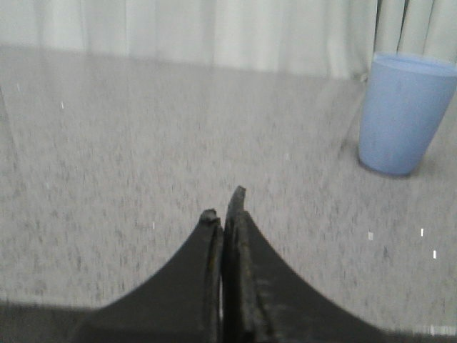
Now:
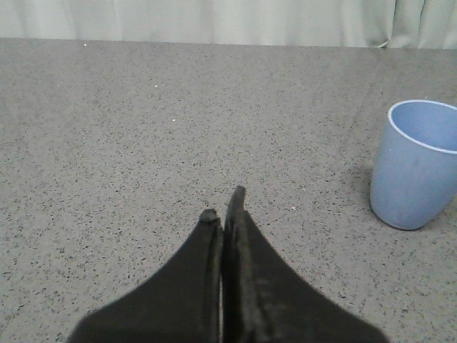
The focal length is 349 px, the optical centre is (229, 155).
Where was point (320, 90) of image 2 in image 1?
[310, 96]
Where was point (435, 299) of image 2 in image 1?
[426, 215]
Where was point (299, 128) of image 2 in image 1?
[292, 113]
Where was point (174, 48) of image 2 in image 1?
[177, 64]
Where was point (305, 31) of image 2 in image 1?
[295, 60]
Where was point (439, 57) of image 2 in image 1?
hidden
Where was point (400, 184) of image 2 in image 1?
[387, 117]
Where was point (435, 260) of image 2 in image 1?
[424, 193]
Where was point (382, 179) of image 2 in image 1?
[370, 119]
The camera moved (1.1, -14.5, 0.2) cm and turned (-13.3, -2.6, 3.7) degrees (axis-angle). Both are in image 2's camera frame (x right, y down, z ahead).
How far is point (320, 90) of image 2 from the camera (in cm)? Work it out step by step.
In image 1: (310, 96)
Lens distortion: small
Corrected for the turn = (310, 96) rotated by (13.3, 2.6, -3.7) degrees = (326, 0)
Parallax in y = 0 - 90 = -90 px
Pixels from centre = 0 - 155 = -155 px
Depth = (focal length * move down - pixels from centre * move ahead) / parallax = (349 * (-14.5) - (-155) * 0.2) / (-90) = (-5060.5 - (-31)) / (-90) = -5029.5 / (-90) = 55.9 cm
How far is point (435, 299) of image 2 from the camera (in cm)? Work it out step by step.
In image 1: (426, 215)
Lens distortion: small
Corrected for the turn = (426, 215) rotated by (13.3, 2.6, -3.7) degrees = (447, 120)
Parallax in y = 120 - 299 = -179 px
Pixels from centre = 120 - 155 = -35 px
Depth = (focal length * move down - pixels from centre * move ahead) / parallax = (349 * (-14.5) - (-35) * 0.2) / (-179) = (-5060.5 - (-7)) / (-179) = -5053.5 / (-179) = 28.2 cm
